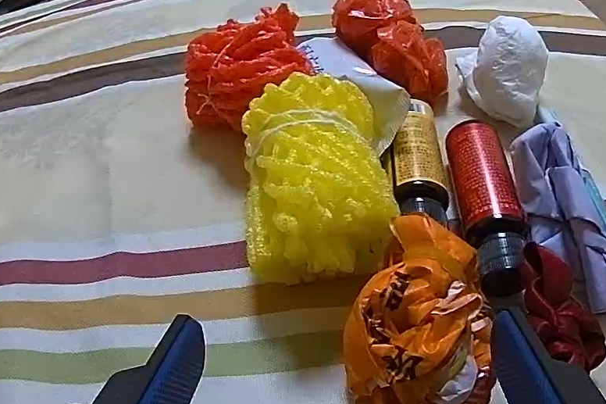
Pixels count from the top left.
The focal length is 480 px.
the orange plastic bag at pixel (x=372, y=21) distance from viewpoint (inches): 8.7
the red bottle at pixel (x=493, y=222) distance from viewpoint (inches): 6.3
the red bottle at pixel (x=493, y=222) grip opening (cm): 2.2
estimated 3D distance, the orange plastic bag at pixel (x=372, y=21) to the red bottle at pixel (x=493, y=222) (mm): 119
